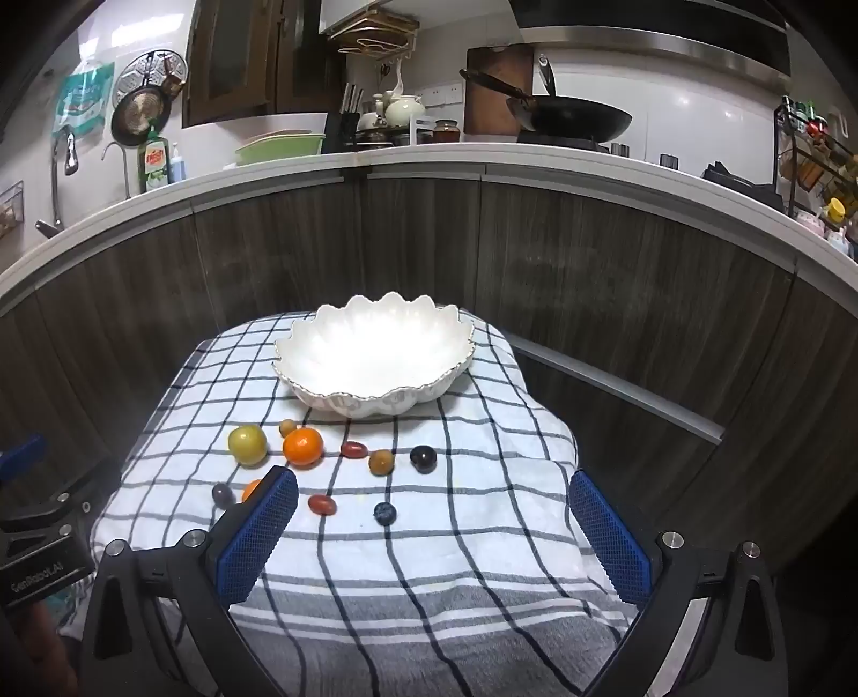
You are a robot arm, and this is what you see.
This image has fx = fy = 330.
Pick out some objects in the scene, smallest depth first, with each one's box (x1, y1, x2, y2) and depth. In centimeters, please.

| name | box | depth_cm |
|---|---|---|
| checkered tablecloth | [92, 313, 634, 697] | 26.0 |
| blueberry | [212, 483, 235, 510] | 27.5 |
| blueberry | [373, 502, 397, 527] | 28.2 |
| brown round nut | [308, 494, 337, 516] | 28.7 |
| green round fruit | [227, 425, 267, 466] | 31.7 |
| brown round nut | [369, 450, 394, 477] | 32.7 |
| orange fruit | [283, 427, 323, 468] | 32.7 |
| blueberry | [410, 445, 437, 474] | 33.2 |
| black wok | [460, 69, 632, 143] | 52.0 |
| white scalloped bowl | [272, 292, 475, 419] | 52.2 |

